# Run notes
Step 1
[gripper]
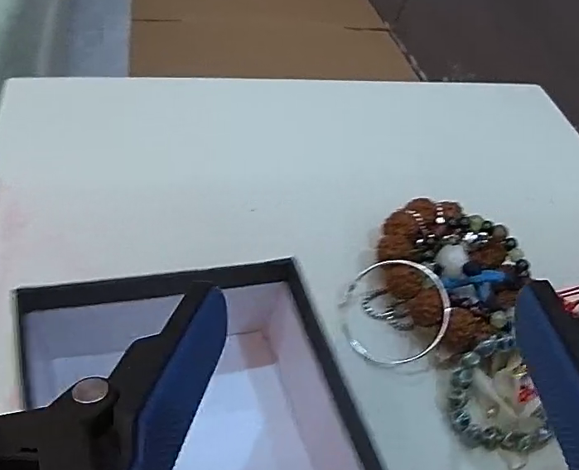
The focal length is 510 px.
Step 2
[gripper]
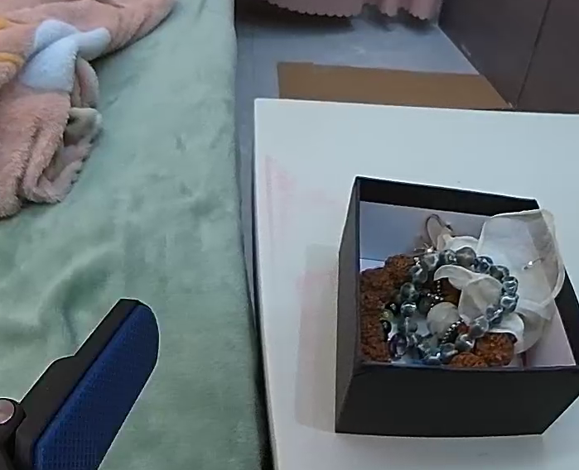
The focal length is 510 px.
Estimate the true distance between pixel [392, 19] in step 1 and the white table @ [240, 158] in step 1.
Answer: 43.5 inches
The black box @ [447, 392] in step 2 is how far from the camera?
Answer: 7.3 inches
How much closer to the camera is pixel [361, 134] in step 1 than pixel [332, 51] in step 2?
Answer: 48.1 inches
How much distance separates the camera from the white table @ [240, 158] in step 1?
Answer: 11.3 inches
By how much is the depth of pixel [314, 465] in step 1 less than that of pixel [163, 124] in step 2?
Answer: 7.7 inches
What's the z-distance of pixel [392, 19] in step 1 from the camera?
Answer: 48.1 inches
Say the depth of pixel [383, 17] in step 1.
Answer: 50.0 inches
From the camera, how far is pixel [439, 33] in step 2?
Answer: 69.0 inches
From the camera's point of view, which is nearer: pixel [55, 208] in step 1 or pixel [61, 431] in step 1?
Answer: Pixel [61, 431] in step 1
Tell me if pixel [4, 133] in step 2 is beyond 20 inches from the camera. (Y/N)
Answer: N
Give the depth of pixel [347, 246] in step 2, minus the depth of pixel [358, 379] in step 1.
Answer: 1.5 inches
